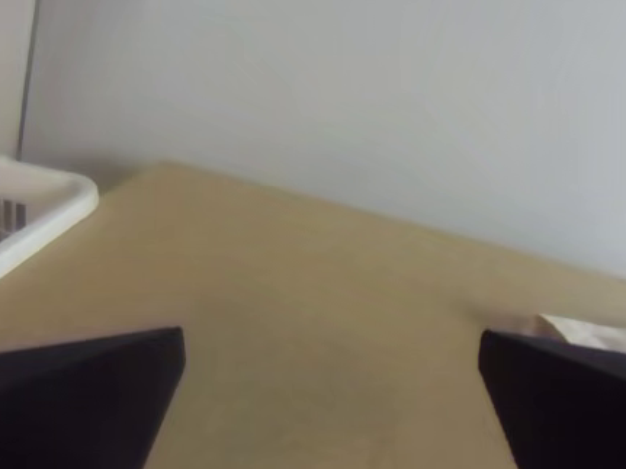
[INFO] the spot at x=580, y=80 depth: 56cm
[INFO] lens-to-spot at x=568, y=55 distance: 56cm
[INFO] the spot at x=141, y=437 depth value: 9cm
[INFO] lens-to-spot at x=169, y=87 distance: 69cm
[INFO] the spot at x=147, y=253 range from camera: 36cm
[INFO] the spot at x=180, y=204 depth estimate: 44cm
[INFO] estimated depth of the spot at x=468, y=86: 60cm
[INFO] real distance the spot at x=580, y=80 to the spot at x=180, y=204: 51cm
